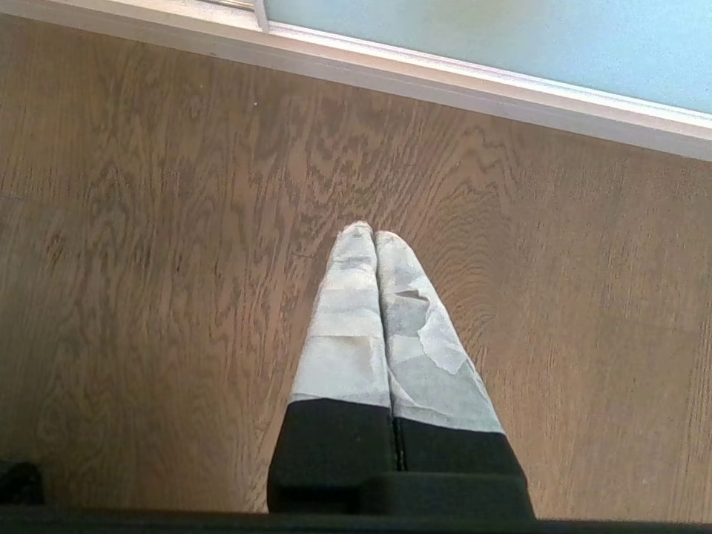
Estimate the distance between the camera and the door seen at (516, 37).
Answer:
Maybe 17.5 inches.
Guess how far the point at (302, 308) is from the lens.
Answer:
The depth is 22.0 inches.
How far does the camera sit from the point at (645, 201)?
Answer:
Depth: 23.3 inches.
